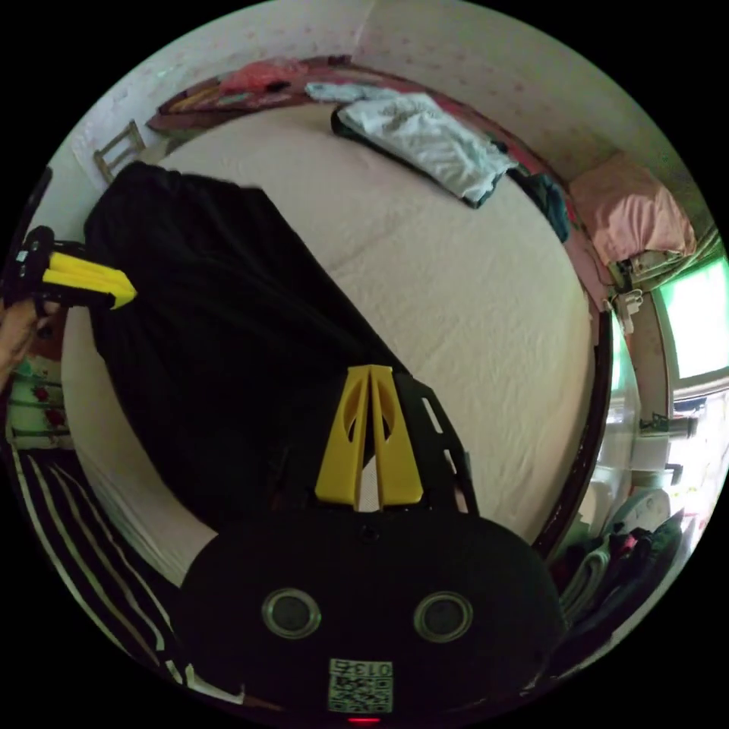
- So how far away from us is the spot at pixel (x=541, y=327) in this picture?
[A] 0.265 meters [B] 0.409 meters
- A
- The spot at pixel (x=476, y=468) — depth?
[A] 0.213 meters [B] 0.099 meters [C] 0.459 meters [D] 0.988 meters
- A
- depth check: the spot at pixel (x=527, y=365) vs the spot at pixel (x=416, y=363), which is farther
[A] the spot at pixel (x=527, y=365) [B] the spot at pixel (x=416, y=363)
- A
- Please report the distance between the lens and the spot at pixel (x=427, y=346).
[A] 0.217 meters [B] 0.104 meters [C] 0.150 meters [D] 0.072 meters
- A
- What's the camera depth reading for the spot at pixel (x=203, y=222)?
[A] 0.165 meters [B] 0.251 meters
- A
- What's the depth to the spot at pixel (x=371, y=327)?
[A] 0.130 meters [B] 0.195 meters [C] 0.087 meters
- B
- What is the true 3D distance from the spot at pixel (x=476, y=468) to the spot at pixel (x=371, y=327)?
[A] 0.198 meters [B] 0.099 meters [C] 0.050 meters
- A
